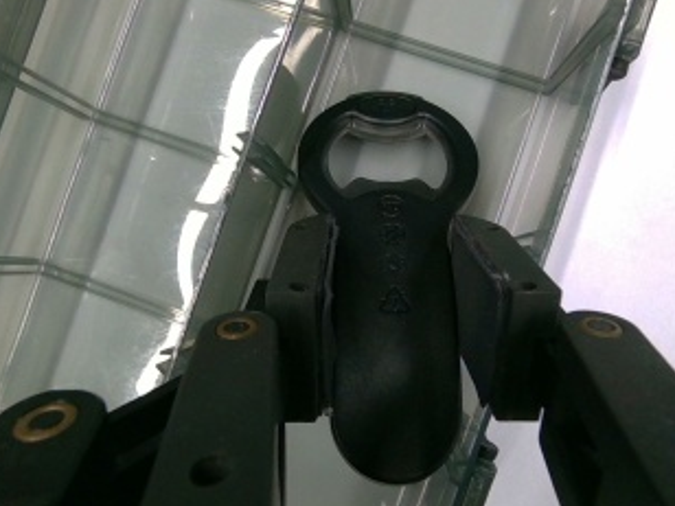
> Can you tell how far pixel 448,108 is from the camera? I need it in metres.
Estimated at 0.135 m.
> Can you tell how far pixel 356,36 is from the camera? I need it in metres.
Estimated at 0.138 m.
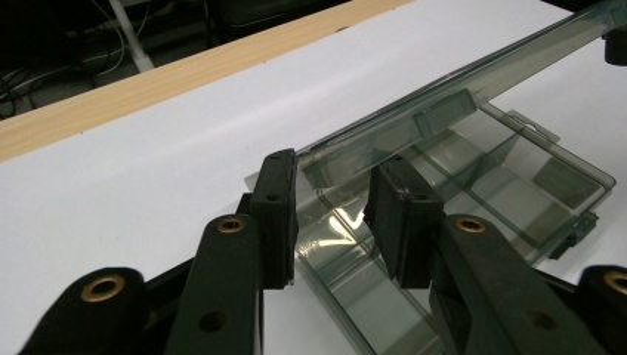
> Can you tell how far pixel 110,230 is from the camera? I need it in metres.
Estimated at 0.235 m.
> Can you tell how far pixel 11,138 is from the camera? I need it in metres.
Estimated at 0.324 m.
